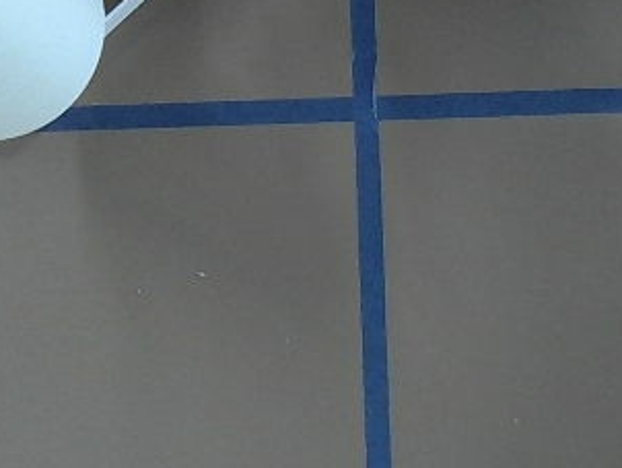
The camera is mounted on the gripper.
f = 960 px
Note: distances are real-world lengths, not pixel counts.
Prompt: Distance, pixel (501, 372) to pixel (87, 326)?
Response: Approximately 163 millimetres.

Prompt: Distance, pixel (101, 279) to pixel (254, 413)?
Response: Approximately 80 millimetres.

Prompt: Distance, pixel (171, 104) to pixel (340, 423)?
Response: Approximately 142 millimetres.

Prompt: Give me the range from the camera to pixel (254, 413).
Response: Approximately 375 millimetres.

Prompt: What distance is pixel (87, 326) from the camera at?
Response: Approximately 373 millimetres.

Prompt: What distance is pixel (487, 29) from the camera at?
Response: Approximately 381 millimetres.

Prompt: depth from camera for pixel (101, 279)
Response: Approximately 373 millimetres.

